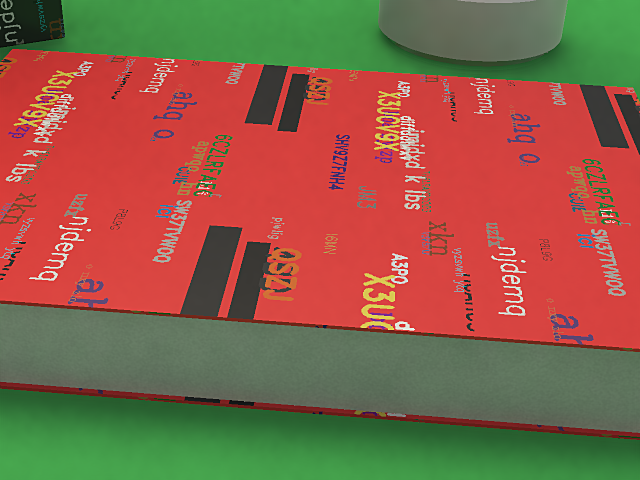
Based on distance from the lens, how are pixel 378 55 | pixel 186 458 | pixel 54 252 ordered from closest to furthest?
pixel 186 458
pixel 54 252
pixel 378 55

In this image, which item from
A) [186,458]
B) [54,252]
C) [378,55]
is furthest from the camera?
[378,55]

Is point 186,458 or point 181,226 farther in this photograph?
point 181,226

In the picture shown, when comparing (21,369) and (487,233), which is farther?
(487,233)

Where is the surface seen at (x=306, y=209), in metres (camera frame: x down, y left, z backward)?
(-0.009, 0.004, -0.282)

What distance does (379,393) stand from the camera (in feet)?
0.813

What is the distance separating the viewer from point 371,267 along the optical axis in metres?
0.258

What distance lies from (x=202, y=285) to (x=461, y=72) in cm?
23.4

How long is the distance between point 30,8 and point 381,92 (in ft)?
0.616

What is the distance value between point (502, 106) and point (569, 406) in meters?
0.134

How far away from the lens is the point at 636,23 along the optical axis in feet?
1.668

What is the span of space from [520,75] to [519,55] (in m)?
0.011

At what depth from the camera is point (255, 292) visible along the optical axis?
246 millimetres

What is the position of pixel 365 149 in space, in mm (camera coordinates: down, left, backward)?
(-29, -14, -315)

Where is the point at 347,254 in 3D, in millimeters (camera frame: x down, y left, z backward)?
(4, -7, -262)

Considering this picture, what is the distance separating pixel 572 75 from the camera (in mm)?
447

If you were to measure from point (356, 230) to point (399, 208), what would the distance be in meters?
0.018

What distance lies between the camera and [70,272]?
0.251 metres

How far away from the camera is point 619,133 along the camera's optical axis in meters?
0.331

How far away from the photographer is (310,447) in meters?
0.241

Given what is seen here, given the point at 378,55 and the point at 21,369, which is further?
the point at 378,55

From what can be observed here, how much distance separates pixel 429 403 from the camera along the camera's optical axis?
0.814 ft

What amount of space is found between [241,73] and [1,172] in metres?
0.104
